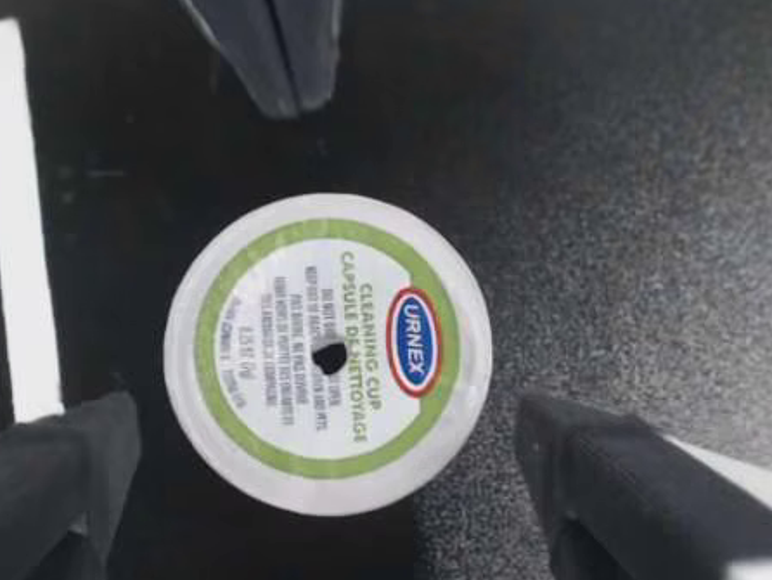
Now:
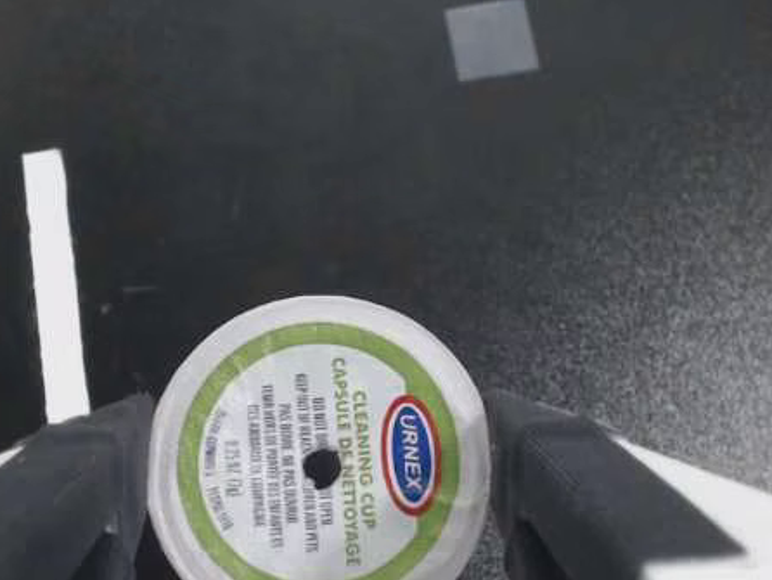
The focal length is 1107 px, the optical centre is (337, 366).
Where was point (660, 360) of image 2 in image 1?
[691, 254]
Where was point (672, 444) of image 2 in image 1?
[704, 347]
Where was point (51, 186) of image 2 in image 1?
[7, 60]
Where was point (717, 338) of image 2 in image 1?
[756, 229]
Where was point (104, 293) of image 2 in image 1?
[67, 180]
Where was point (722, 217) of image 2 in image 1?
[764, 95]
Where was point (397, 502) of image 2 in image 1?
[401, 385]
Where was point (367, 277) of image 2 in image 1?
[364, 162]
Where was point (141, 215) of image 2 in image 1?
[108, 93]
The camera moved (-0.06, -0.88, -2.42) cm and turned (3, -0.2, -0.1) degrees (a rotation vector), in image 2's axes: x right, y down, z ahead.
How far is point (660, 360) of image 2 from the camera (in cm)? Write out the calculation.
Same point in image 1: (691, 254)
Lens distortion: small
Corrected for the turn = (691, 254) rotated by (-3, 0.2, 0.1) degrees = (694, 313)
Parallax in y = 313 − 360 = -47 px
Pixels from centre = 313 − 366 = -53 px
Depth = (focal length × move down − pixels from centre × move ahead) / parallax = (1107 × (-0.88) − (-53) × (-2.42)) / (-47) = (-974.16 − 128.26) / (-47) = -1102.42 / (-47) = 23.5 cm
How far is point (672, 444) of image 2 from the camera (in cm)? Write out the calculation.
Same point in image 1: (704, 347)
Lens distortion: small
Corrected for the turn = (704, 347) rotated by (-3, 0.2, 0.1) degrees = (708, 406)
Parallax in y = 406 − 444 = -38 px
Pixels from centre = 406 − 366 = 40 px
Depth = (focal length × move down − pixels from centre × move ahead) / parallax = (1107 × (-0.88) − 40 × (-2.42)) / (-38) = (-974.16 − (-96.8)) / (-38) = -877.36 / (-38) = 23.1 cm
